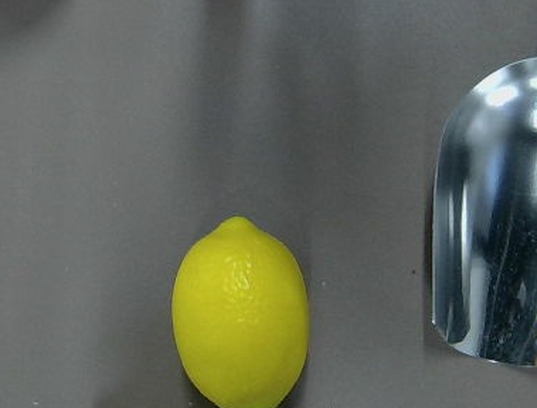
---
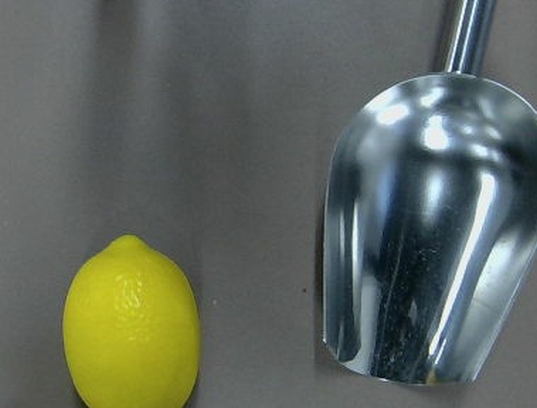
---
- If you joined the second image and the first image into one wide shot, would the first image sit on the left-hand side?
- yes
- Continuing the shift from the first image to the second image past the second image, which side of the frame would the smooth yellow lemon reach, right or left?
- left
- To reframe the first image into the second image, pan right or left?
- right
